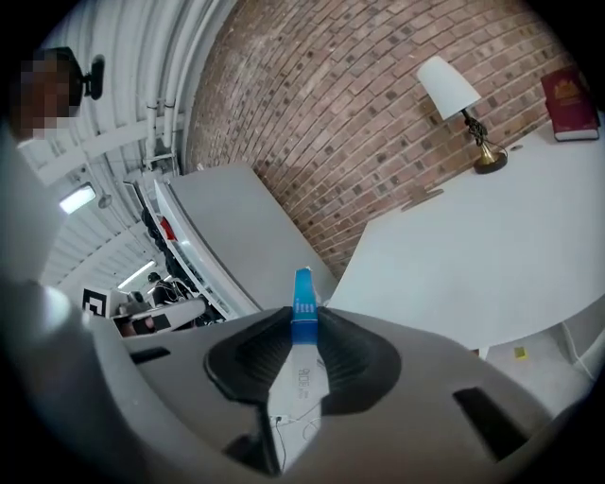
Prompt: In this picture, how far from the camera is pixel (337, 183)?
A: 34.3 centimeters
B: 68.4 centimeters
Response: B

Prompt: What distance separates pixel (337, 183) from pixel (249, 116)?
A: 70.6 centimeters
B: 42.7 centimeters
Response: A

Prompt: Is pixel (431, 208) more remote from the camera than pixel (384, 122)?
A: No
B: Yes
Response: A

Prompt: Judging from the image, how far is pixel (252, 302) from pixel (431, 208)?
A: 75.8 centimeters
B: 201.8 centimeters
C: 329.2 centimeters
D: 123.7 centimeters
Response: A

